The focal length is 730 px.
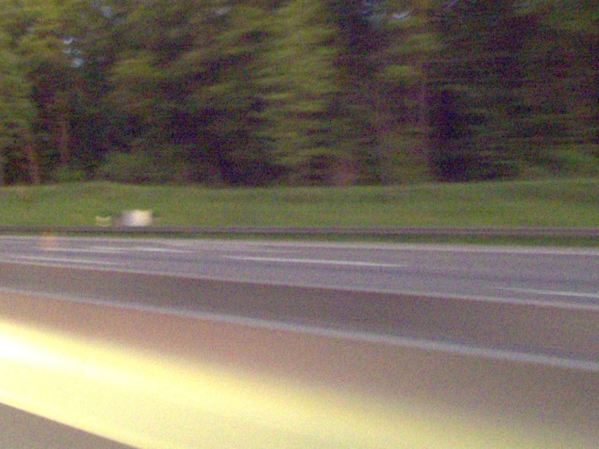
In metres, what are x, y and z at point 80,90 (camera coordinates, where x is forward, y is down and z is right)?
(74.74, -13.62, -22.82)

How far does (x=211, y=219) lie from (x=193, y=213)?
10.6 ft

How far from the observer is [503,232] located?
2919 cm

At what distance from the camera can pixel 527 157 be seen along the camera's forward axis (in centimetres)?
4765

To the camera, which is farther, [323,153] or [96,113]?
[96,113]

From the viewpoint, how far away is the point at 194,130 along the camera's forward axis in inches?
2775

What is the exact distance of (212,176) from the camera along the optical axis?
6184 cm

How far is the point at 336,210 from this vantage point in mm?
39697

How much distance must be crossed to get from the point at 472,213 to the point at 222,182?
2753cm

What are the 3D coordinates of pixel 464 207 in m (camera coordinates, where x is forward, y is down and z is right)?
(35.20, -0.81, 7.88)

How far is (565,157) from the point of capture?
133 feet

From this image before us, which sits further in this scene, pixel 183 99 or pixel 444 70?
pixel 183 99

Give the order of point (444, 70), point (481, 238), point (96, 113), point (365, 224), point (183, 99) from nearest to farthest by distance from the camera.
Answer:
point (481, 238) < point (365, 224) < point (444, 70) < point (183, 99) < point (96, 113)

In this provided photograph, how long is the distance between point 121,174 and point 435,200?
35088 mm

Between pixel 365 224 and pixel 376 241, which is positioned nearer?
pixel 376 241

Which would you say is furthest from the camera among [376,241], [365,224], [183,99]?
[183,99]

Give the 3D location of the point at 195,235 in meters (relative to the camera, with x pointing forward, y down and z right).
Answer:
(40.72, 0.62, -5.82)

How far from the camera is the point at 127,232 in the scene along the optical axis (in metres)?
44.4

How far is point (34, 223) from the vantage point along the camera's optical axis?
176ft

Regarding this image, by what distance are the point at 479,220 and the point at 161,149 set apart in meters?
37.6

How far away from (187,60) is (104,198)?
1238 cm

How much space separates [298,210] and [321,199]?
1.64 m

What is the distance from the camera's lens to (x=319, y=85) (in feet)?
134
